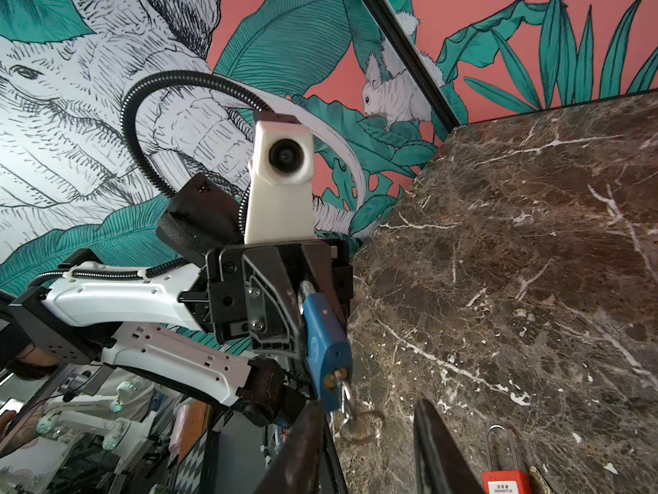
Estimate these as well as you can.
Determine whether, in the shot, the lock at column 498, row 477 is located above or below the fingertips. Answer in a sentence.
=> In the shot, the lock at column 498, row 477 is below the fingertips.
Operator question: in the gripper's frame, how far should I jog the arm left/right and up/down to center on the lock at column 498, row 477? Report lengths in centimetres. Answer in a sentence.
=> The gripper should go 13.0 cm right and 20.9 cm down.
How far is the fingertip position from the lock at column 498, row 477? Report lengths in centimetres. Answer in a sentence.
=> The gap is 26.1 cm.
